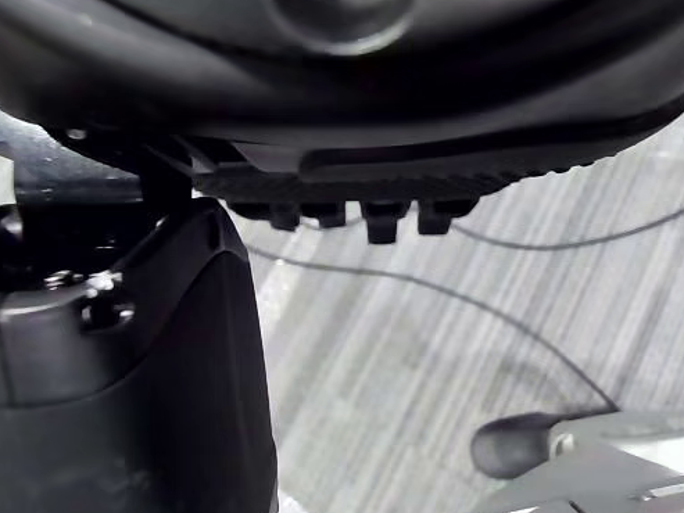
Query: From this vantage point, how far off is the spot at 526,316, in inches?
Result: 23.5
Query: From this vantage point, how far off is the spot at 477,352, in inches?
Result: 23.3
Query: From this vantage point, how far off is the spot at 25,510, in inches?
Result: 1.7
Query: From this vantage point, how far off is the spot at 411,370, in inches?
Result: 23.4
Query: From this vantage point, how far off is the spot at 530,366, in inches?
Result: 22.8
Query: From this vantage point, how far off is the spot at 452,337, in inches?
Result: 23.6
